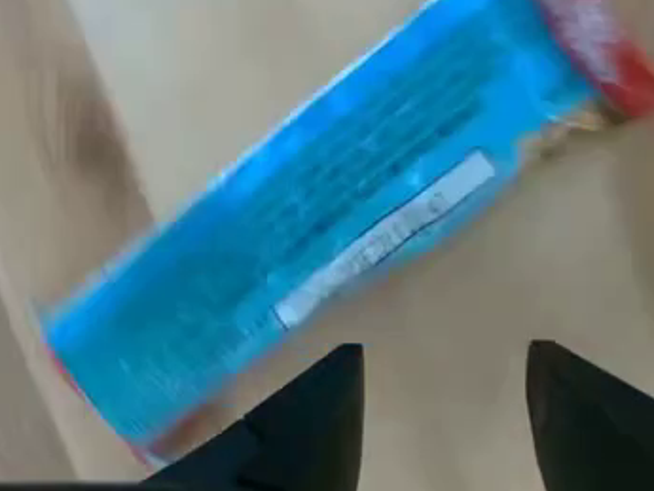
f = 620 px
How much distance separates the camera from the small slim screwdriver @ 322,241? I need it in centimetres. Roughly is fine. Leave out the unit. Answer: small slim screwdriver not visible
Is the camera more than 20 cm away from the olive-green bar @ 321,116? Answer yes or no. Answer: olive-green bar not visible
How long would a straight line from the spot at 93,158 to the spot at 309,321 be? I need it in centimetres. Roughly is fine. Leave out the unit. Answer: 6
